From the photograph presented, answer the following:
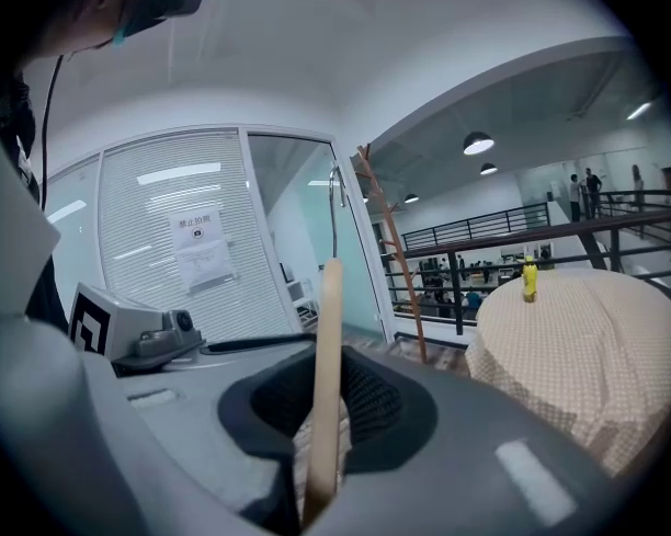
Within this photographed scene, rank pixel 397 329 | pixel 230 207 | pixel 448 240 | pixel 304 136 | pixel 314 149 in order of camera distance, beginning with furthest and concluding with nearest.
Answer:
1. pixel 448 240
2. pixel 397 329
3. pixel 314 149
4. pixel 304 136
5. pixel 230 207

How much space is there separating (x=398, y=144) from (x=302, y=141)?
12.574 ft

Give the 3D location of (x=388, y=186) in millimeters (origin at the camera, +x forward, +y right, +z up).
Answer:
(4722, 1666, 2523)

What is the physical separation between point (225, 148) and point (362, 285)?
1.852 metres

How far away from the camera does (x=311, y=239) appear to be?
2519mm

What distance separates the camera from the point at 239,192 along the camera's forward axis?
40.01 inches

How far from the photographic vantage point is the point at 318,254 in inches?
98.94

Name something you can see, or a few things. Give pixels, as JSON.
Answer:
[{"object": "beige checked cloth", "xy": [572, 348]}, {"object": "coat rack", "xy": [397, 246]}, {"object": "small yellow bottle", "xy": [530, 278]}, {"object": "hanger", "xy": [326, 348]}]

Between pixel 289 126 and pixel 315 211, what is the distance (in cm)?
113.8

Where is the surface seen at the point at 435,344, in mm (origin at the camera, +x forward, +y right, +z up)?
(1520, 1063, -816)

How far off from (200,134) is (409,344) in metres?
2.780

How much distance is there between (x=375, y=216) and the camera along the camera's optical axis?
6759 millimetres

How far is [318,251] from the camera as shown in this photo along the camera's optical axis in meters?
2.483

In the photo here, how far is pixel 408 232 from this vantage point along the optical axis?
768.6cm

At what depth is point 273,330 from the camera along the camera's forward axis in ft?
3.680

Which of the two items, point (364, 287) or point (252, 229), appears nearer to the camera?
point (252, 229)

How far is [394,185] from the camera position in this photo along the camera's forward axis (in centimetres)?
487.6
